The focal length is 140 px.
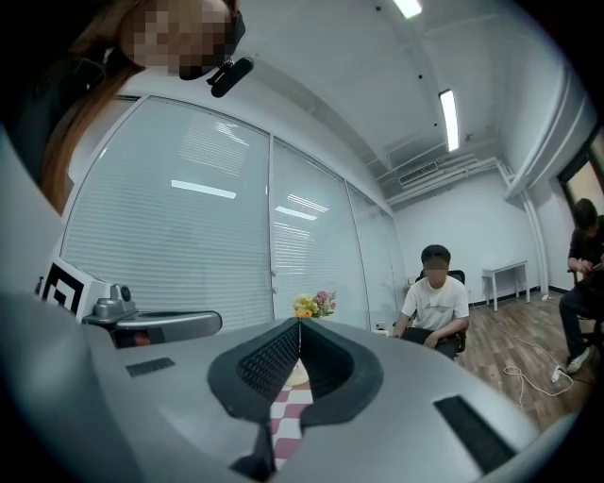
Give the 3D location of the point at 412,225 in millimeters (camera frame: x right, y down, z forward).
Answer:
(2571, -483, 2788)

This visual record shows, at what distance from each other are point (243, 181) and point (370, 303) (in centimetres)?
164.0

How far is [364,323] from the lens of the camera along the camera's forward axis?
1.279m

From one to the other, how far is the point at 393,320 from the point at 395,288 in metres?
0.563

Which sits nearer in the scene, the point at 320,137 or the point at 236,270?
the point at 236,270

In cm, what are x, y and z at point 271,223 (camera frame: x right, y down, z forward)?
(-18.4, -14.4, 84.9)

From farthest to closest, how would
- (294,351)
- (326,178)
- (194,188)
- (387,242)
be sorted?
(387,242) > (326,178) > (194,188) > (294,351)

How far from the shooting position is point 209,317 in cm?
12.7

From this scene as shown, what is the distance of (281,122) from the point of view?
1188mm

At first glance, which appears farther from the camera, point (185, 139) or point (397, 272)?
point (397, 272)

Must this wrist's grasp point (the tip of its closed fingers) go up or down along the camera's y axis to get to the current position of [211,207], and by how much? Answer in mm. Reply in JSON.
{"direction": "up", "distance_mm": 257}

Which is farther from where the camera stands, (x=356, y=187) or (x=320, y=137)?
(x=356, y=187)

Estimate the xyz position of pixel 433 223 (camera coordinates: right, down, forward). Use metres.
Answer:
(2.869, -0.516, 2.422)

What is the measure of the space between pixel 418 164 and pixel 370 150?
4.018 feet

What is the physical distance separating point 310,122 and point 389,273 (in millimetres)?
2526

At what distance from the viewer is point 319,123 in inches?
70.38

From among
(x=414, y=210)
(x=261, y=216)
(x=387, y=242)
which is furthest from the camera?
(x=414, y=210)

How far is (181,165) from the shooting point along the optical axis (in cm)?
56.6

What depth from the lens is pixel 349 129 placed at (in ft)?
6.319

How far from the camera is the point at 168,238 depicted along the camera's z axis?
0.494 meters

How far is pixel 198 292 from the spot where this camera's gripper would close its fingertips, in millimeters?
634

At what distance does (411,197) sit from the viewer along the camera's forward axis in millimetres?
2672

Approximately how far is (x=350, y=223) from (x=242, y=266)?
125.3 centimetres

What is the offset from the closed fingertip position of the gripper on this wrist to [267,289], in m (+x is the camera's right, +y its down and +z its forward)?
(-0.178, 0.178, 0.639)

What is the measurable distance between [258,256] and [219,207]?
33.5 cm

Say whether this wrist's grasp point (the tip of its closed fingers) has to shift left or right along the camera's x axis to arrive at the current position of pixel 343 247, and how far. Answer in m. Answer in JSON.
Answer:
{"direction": "right", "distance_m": 0.410}

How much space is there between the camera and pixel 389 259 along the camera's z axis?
7.116 feet
